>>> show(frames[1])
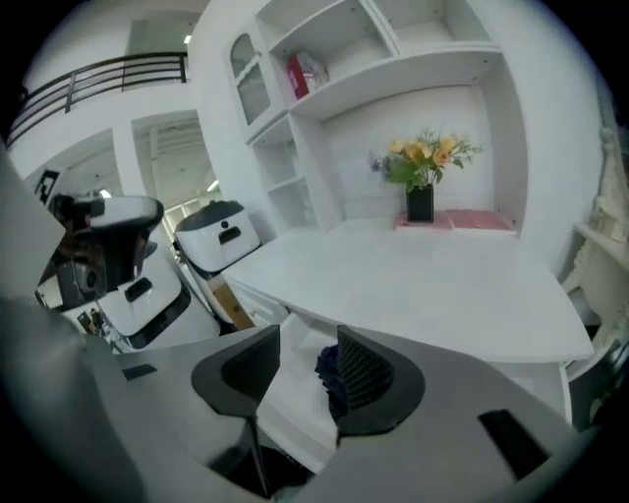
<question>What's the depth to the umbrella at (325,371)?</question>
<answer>20.7 cm</answer>
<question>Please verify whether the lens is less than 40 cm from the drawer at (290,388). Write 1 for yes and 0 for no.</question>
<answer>1</answer>
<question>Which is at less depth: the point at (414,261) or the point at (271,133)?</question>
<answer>the point at (414,261)</answer>
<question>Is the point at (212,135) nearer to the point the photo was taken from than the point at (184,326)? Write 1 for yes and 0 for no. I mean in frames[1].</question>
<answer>0</answer>
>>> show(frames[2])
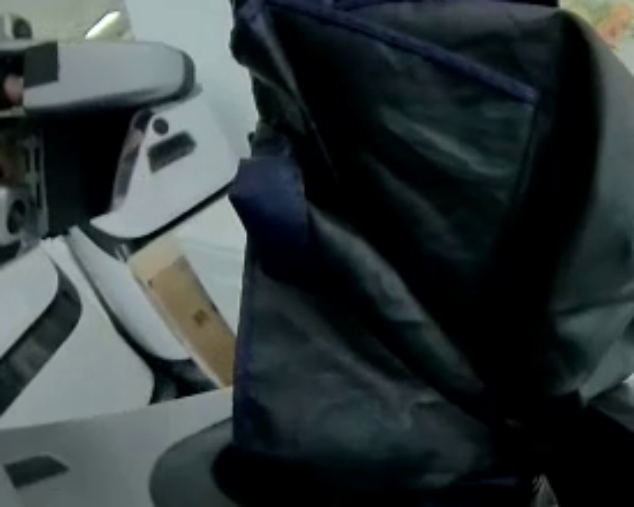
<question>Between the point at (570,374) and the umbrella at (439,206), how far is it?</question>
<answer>4.5 cm</answer>
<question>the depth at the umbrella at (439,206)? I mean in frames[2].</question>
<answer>6.6 cm</answer>
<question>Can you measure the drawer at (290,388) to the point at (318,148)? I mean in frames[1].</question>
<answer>81.4 cm</answer>
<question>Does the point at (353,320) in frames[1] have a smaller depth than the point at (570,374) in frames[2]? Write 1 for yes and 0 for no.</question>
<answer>0</answer>
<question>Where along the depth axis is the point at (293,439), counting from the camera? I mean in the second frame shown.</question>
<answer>7.9 cm</answer>
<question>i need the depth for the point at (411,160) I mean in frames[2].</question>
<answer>6.5 cm</answer>
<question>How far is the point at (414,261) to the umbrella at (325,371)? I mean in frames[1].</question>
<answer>30.1 cm</answer>
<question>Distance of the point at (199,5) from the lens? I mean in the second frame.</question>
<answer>111.6 cm</answer>
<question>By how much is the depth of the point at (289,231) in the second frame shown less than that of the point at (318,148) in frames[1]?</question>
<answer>49.9 cm</answer>
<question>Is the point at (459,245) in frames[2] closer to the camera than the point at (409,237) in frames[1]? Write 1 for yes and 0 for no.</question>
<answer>1</answer>
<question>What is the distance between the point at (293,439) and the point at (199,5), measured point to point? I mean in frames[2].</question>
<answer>143.7 cm</answer>
